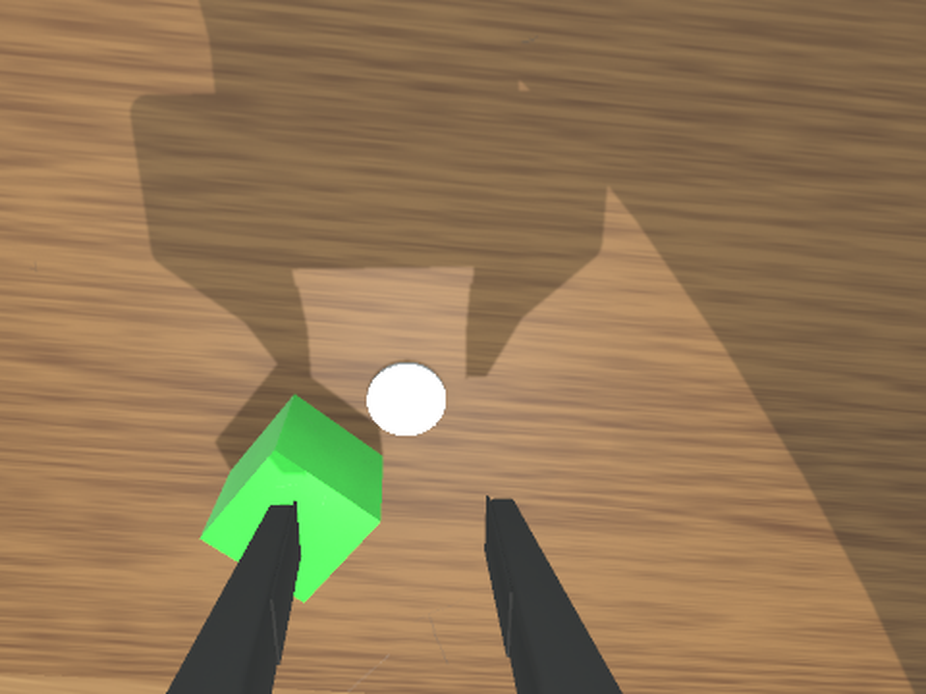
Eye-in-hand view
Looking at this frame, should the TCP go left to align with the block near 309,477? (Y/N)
Y
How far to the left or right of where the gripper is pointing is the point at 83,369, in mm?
Maybe 97 mm left.
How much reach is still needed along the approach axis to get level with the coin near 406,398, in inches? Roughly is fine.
Approx. 2 in.
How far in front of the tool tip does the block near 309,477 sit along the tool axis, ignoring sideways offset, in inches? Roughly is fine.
The block near 309,477 is 1 in ahead.
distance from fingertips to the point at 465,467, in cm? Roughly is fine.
The point at 465,467 is 7 cm away.
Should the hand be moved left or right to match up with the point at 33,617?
Left.
